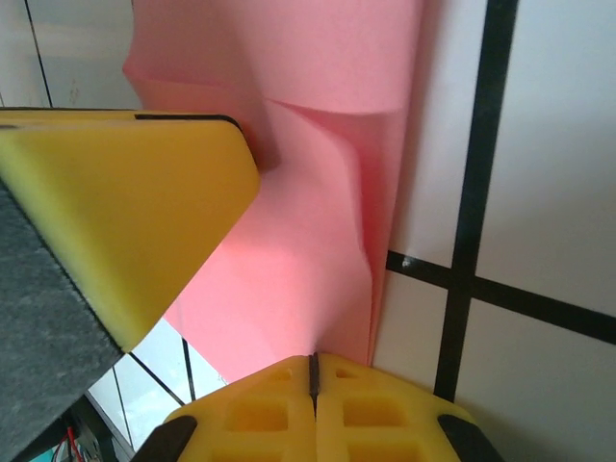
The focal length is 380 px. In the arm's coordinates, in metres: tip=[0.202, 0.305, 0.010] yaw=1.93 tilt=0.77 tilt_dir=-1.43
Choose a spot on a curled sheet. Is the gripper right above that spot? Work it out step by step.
Curled sheet: pixel (311, 74)
Where the gripper would land: (321, 371)
Gap right in the picture ≈ 0.001 m
Gap up in the picture ≈ 0.068 m
Picture right, in the arm's axes = (cos(yaw), sin(yaw)) = (cos(1.93), sin(1.93)) = (-0.352, 0.936)
Picture up, in the arm's axes = (-sin(yaw), cos(yaw)) = (-0.936, -0.352)
Move = gap right × picture right + gap up × picture up = 0.001 × (-0.352, 0.936) + 0.068 × (-0.936, -0.352) = (-0.064, -0.023) m
Goal = tip + move = (0.202, 0.305) + (-0.064, -0.023) = (0.138, 0.282) m
Distance to move = √((-0.064)² + (-0.023)²) = 0.068 m
Lined up (within 0.02 m)? 0.068 ≥ 0.02, so no
